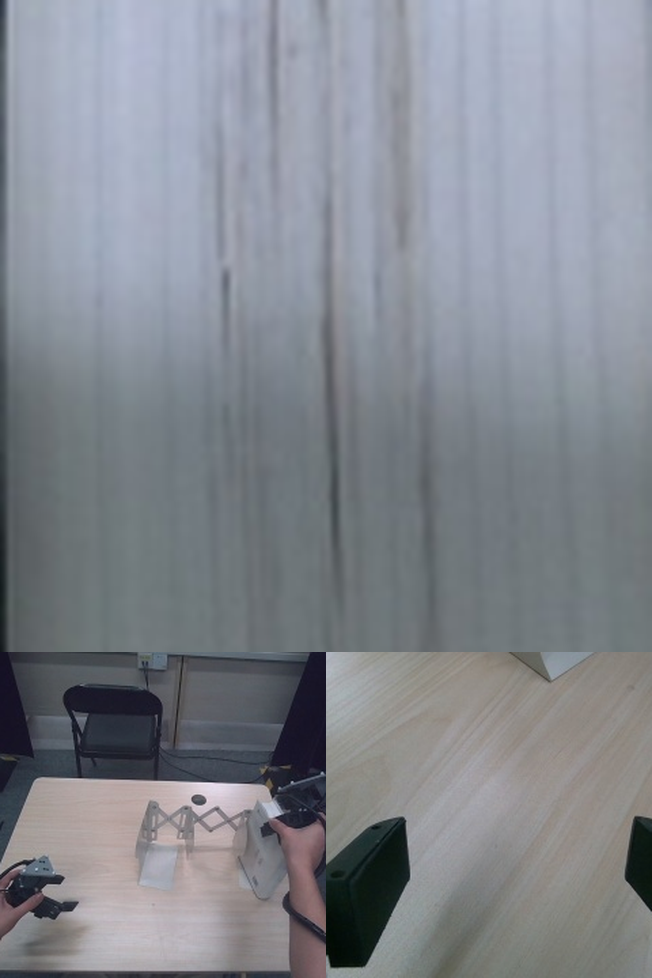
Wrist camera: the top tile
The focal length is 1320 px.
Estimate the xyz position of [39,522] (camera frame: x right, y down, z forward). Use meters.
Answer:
(-0.015, 0.010, 0.069)

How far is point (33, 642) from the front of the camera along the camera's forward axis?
2.71 inches

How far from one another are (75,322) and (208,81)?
1.5 cm

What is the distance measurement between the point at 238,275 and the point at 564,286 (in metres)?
0.02

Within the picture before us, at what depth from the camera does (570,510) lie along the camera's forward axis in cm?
6.9

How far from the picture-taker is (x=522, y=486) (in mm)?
69

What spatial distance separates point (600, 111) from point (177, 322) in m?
0.03

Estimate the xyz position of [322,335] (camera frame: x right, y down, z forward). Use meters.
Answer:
(0.000, 0.000, 0.069)

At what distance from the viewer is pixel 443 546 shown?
0.226 ft

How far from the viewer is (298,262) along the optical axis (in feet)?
0.23

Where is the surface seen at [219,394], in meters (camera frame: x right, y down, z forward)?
(-0.006, 0.004, 0.068)

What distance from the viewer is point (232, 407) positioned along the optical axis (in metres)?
0.07

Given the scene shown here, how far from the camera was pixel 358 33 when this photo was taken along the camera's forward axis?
0.07 m

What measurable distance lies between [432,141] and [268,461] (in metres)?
0.02

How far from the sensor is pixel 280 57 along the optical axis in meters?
0.07

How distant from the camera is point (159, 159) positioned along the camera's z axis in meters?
0.07
